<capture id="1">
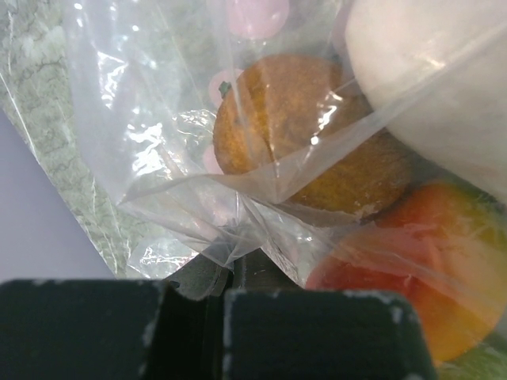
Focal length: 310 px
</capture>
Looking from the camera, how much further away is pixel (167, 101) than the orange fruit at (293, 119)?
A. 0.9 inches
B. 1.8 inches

B. 1.8 inches

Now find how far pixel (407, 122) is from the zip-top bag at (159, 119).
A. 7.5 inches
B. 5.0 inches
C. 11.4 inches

B. 5.0 inches

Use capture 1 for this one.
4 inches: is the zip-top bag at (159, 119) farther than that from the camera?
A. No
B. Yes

B. Yes

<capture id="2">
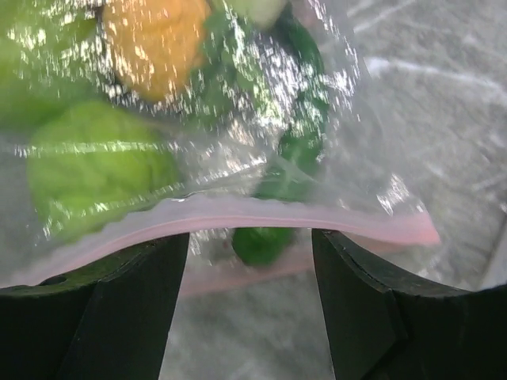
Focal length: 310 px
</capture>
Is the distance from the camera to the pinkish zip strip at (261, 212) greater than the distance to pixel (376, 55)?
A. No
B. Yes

A. No

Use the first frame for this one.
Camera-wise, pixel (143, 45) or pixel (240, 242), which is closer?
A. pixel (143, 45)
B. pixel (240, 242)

B. pixel (240, 242)

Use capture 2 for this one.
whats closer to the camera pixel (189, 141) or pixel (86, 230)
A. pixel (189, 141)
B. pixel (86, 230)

B. pixel (86, 230)

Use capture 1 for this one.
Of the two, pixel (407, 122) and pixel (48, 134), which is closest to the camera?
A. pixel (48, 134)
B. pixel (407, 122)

B. pixel (407, 122)

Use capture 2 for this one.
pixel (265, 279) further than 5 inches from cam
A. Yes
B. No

A. Yes

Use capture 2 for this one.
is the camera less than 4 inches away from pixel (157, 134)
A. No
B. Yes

A. No

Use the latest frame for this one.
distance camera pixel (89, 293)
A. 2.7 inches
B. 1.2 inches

A. 2.7 inches

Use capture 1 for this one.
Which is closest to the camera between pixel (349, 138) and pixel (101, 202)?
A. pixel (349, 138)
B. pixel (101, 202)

A. pixel (349, 138)

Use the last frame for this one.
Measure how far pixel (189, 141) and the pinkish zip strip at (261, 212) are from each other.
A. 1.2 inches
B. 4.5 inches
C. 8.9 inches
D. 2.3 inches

D. 2.3 inches

